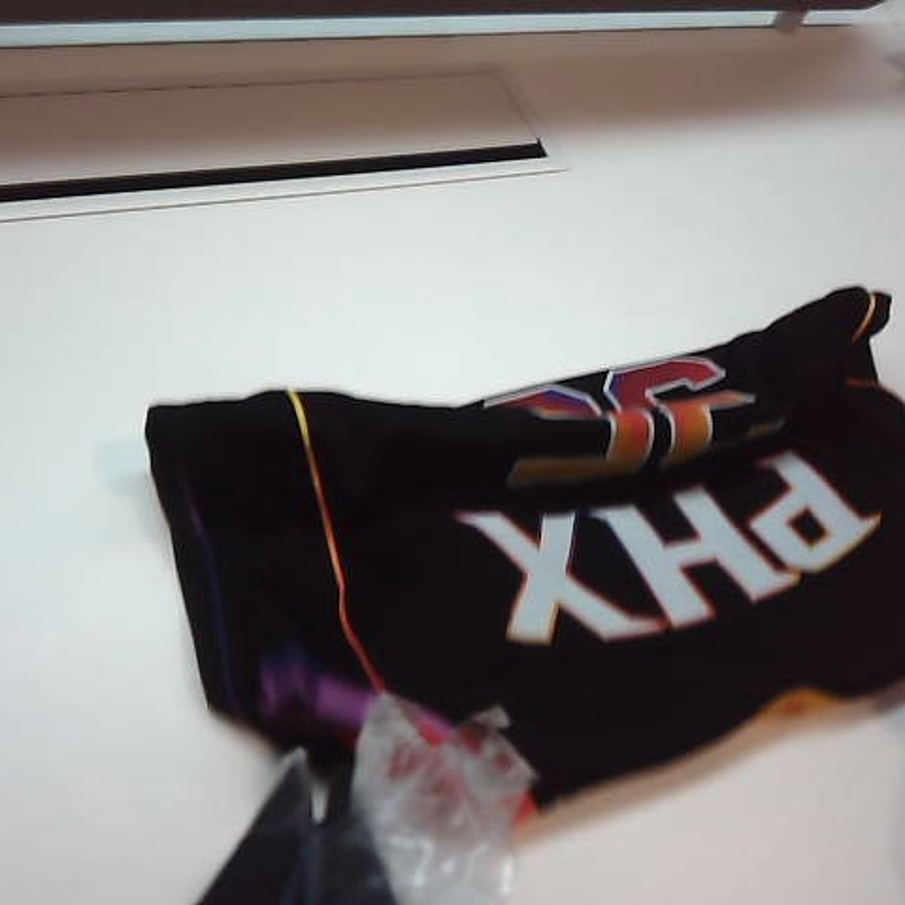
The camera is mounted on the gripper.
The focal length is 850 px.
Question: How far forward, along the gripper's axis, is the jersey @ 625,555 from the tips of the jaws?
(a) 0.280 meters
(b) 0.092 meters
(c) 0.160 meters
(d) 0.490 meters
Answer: a

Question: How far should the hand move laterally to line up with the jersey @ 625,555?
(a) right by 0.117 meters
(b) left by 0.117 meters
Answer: a

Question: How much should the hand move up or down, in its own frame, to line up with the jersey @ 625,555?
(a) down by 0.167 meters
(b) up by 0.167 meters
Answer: a

